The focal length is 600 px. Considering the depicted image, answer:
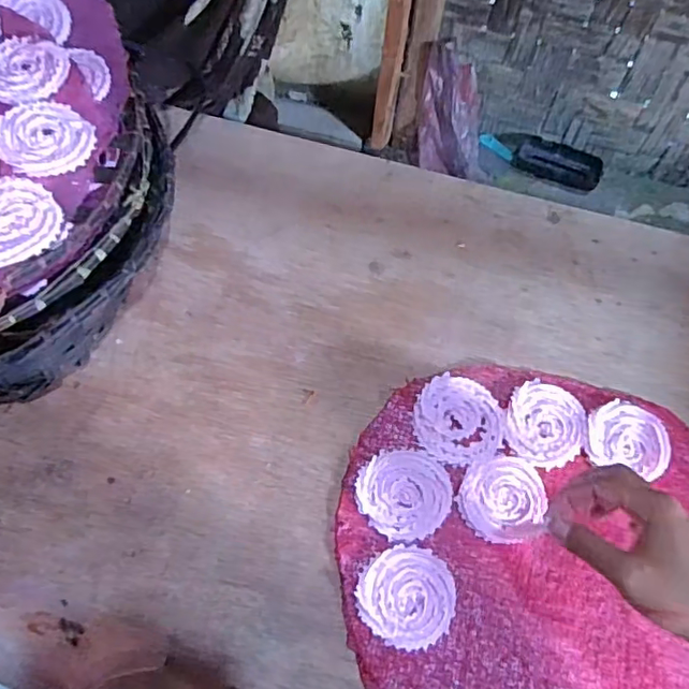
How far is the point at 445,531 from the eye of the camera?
49.6 centimetres

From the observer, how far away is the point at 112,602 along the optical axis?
0.452 meters

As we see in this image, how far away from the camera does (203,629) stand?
454 millimetres

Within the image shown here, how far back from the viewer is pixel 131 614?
450mm

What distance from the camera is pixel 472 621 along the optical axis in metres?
0.469

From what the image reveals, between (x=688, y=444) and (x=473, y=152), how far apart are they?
453 millimetres

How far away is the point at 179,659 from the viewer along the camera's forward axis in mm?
441

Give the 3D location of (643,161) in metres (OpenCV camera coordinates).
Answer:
(0.403, -0.246, 0.810)

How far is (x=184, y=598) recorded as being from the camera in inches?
18.23

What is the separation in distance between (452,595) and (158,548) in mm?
236

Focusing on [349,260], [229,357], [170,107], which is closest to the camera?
[229,357]

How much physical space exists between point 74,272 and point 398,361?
0.967ft

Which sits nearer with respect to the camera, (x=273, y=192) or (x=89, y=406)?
(x=89, y=406)

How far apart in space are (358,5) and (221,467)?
54.1cm

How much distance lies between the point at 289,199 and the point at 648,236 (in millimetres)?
398

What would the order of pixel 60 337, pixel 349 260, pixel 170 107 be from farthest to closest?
pixel 170 107, pixel 349 260, pixel 60 337

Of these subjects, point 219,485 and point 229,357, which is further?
point 229,357

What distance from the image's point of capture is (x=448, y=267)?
0.631 m

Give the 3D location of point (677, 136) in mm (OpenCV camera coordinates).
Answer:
(426, -266, 769)

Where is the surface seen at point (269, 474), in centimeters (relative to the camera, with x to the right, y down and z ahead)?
(-6.4, 11.2, 51.4)

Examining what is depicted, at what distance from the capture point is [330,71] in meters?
0.781

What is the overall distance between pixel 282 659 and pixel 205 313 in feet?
1.025

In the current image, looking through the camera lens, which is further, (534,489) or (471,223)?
(471,223)
